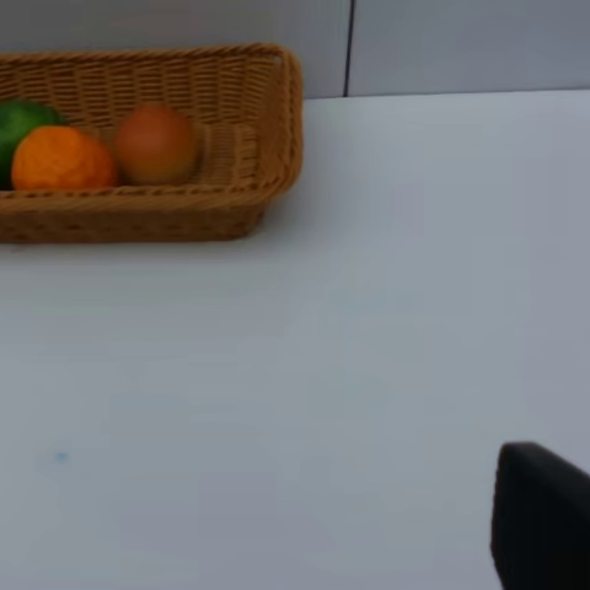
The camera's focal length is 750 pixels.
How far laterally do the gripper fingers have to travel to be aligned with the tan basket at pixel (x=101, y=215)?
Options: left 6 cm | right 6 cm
left 6 cm

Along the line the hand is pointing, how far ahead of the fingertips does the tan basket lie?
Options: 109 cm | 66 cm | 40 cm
40 cm

